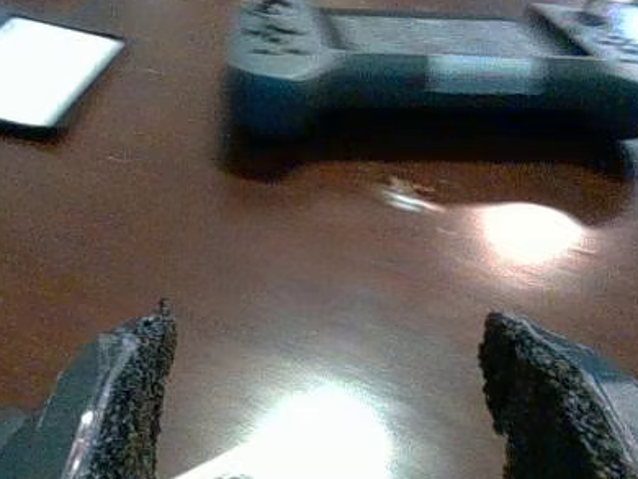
Work out how far the spot at pixel x=314, y=51 is from the camera's viewpoint. [metres] Answer: 0.312 meters
Which is the more distant of the spot at pixel x=56, y=144 and the spot at pixel x=177, y=283? Answer: the spot at pixel x=56, y=144
Please determine how far apart the spot at pixel x=177, y=283 and the spot at pixel x=314, y=51 are. [metres] Answer: 0.134 meters
Depth to the spot at pixel x=144, y=437, please. [metres] Answer: 0.091 meters
Does the camera see the spot at pixel x=635, y=105 at a greater distance than the spot at pixel x=131, y=216? Yes or no? Answer: yes
Estimate the camera's range to the spot at pixel x=265, y=80. [metres] Answer: 0.288 meters
how far is the spot at pixel x=56, y=144 from the spot at pixel x=635, y=105 in real life
[metres] Answer: 0.283 meters
